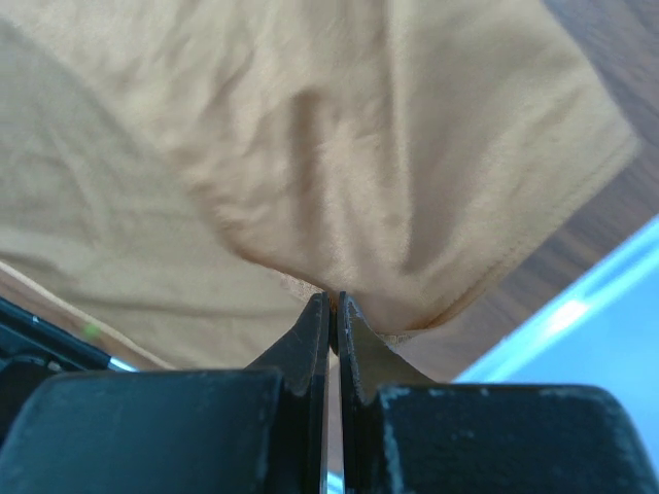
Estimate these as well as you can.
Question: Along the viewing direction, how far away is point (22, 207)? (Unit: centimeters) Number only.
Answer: 25.0

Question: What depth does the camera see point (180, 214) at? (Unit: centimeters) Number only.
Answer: 23.5

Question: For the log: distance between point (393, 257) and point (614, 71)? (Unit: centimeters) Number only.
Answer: 12.6

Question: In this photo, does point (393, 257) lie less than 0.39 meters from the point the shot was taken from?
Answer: Yes

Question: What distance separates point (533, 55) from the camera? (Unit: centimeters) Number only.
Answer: 16.7

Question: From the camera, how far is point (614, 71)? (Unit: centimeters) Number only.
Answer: 16.8

